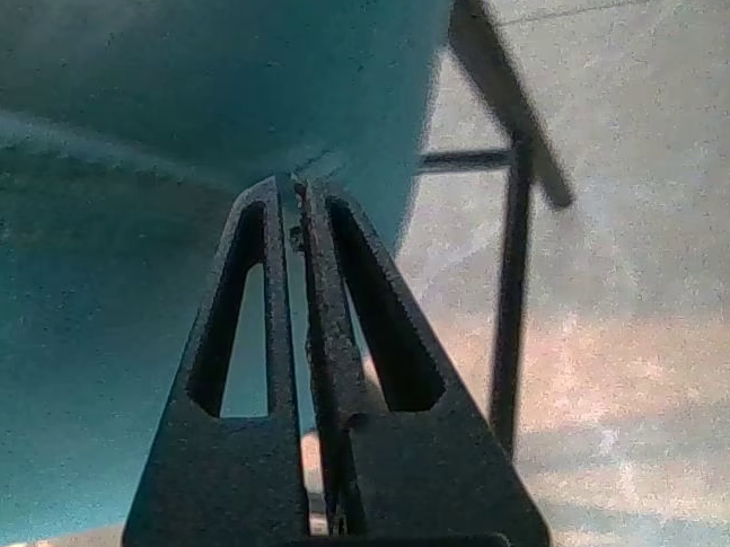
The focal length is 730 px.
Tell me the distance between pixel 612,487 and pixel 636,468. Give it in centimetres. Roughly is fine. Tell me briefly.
Between pixel 612,487 and pixel 636,468, the distance is 3 cm.
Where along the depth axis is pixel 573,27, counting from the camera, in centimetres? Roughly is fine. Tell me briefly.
In camera coordinates, pixel 573,27 has a depth of 88 cm.
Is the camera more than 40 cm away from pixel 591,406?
Yes
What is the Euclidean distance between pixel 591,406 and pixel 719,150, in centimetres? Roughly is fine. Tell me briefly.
Between pixel 591,406 and pixel 719,150, the distance is 29 cm.
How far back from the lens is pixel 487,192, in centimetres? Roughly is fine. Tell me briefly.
Pixel 487,192 sits 84 cm from the camera.
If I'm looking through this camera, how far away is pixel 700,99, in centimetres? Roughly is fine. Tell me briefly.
Pixel 700,99 appears at a camera distance of 81 cm.
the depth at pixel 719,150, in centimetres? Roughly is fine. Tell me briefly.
The z-distance from the camera to pixel 719,150 is 78 cm.
